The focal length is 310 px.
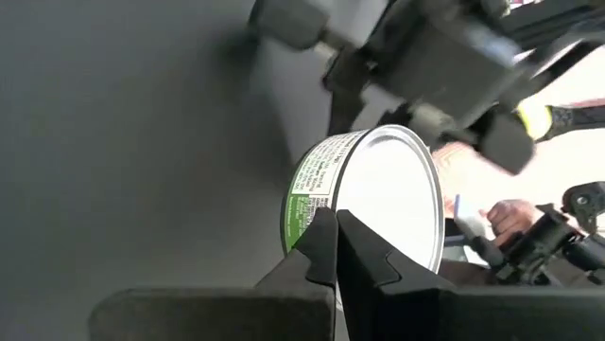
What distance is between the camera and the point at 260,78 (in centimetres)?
21.2

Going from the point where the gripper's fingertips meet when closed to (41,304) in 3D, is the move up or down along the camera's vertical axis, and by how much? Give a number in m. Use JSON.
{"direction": "down", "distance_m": 0.029}

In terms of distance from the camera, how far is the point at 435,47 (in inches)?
5.09

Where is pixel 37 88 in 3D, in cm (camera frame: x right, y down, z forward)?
(-10.4, -3.3, 11.8)

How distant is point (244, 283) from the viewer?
0.606ft

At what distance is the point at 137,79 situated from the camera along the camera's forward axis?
0.15m

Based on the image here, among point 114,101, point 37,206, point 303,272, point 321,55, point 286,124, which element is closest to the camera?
point 303,272

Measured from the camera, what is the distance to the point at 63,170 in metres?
0.12

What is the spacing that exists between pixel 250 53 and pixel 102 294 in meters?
0.16

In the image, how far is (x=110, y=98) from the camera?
5.43 inches

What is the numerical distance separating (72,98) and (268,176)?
11.5 cm

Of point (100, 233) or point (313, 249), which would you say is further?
point (100, 233)

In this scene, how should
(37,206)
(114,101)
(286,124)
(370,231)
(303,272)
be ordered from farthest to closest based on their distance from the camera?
(286,124) > (114,101) > (37,206) > (370,231) > (303,272)

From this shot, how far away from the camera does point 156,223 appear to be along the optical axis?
0.15m

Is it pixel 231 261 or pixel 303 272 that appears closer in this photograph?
pixel 303 272

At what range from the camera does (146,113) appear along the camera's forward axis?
0.491 feet

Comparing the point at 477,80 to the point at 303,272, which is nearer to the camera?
the point at 303,272

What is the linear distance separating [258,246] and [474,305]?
0.565ft

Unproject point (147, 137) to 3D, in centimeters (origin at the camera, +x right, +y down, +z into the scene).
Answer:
(-7.7, -1.8, 14.9)

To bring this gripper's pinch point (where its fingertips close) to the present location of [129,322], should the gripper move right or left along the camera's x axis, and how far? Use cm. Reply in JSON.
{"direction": "left", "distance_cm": 3.1}

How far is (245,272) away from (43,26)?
0.496 ft

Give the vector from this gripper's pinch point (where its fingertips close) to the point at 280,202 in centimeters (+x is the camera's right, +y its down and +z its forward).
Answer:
(-2.7, 0.1, 10.6)

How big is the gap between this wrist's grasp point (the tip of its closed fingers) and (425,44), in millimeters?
89

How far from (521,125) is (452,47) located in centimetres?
9.3

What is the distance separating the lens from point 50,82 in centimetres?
12.2

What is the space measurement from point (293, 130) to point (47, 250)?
6.33 inches

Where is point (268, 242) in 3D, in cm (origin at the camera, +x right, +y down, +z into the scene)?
(-2.4, 4.5, 20.4)
